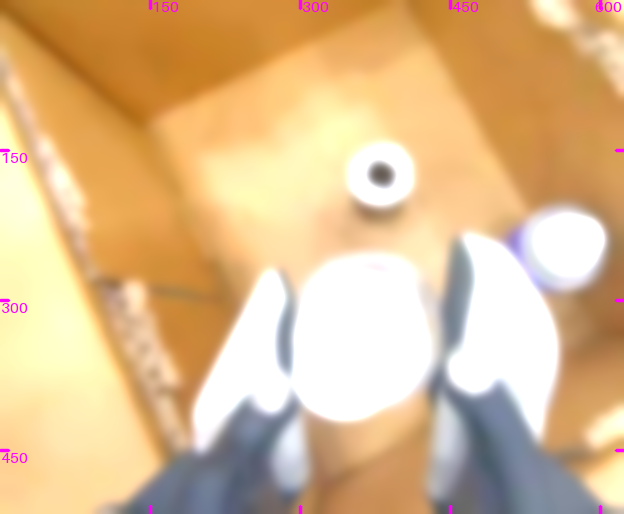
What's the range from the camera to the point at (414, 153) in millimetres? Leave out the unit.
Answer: 330
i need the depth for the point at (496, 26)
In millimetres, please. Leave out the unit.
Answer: 242
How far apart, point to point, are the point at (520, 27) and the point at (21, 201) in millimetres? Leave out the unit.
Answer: 233
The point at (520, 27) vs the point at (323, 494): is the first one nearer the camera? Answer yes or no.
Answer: Yes.
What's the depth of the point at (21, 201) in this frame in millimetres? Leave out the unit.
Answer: 187
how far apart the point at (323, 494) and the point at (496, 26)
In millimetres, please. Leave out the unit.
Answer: 295
